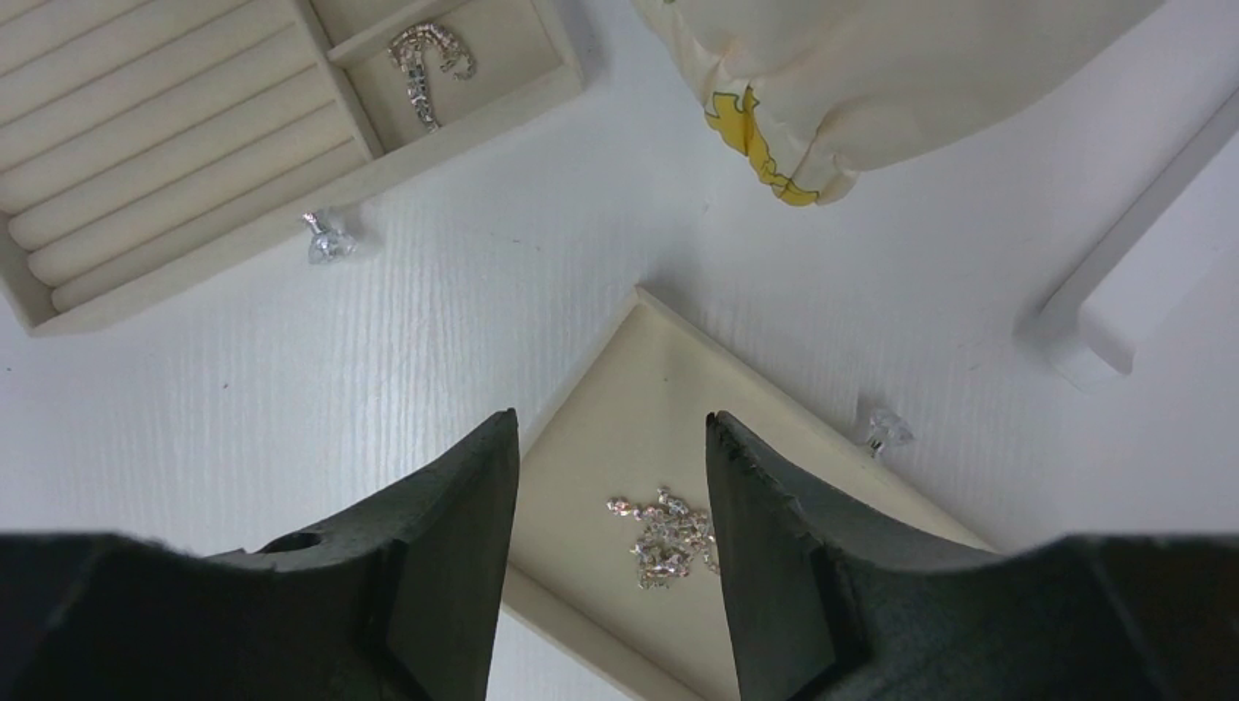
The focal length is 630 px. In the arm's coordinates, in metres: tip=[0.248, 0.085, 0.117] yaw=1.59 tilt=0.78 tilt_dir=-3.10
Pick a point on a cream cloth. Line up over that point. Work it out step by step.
Cream cloth: at (840, 83)
Spot straight below the gripper: (618, 366)
Error right in the picture ≈ 0.037 m
Error up in the picture ≈ 0.063 m
Picture right, in the arm's axes = (cos(yaw), sin(yaw)) = (cos(1.59), sin(1.59)) = (-0.019, 1.000)
Picture up, in the arm's axes = (-sin(yaw), cos(yaw)) = (-1.000, -0.019)
Move = error right × picture right + error up × picture up = 0.037 × (-0.019, 1.000) + 0.063 × (-1.000, -0.019) = (-0.064, 0.036) m
Target = tip + move = (0.248, 0.085) + (-0.064, 0.036) = (0.184, 0.121) m
Distance to move = √((-0.064)² + 0.036²) = 0.073 m
Lined up before the move (within 0.02 m)? 0.073 ≥ 0.02, so no
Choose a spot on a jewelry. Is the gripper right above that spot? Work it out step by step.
Jewelry: at (424, 35)
Spot straight below the gripper: (618, 366)
Error right in the picture ≈ -0.073 m
Error up in the picture ≈ 0.126 m
Picture right, in the arm's axes = (cos(yaw), sin(yaw)) = (cos(1.59), sin(1.59)) = (-0.019, 1.000)
Picture up, in the arm's axes = (-sin(yaw), cos(yaw)) = (-1.000, -0.019)
Move = error right × picture right + error up × picture up = -0.073 × (-0.019, 1.000) + 0.126 × (-1.000, -0.019) = (-0.125, -0.075) m
Target = tip + move = (0.248, 0.085) + (-0.125, -0.075) = (0.123, 0.010) m
Distance to move = √((-0.125)² + (-0.075)²) = 0.146 m
Lined up (within 0.02 m)? 0.146 ≥ 0.02, so no
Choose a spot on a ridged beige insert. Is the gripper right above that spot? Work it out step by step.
Ridged beige insert: at (195, 110)
Spot straight below the gripper: (618, 366)
Error right in the picture ≈ -0.158 m
Error up in the picture ≈ 0.098 m
Picture right, in the arm's axes = (cos(yaw), sin(yaw)) = (cos(1.59), sin(1.59)) = (-0.019, 1.000)
Picture up, in the arm's axes = (-sin(yaw), cos(yaw)) = (-1.000, -0.019)
Move = error right × picture right + error up × picture up = -0.158 × (-0.019, 1.000) + 0.098 × (-1.000, -0.019) = (-0.095, -0.160) m
Target = tip + move = (0.248, 0.085) + (-0.095, -0.160) = (0.153, -0.075) m
Distance to move = √((-0.095)² + (-0.160)²) = 0.186 m
Lined up (within 0.02 m)? 0.186 ≥ 0.02, so no
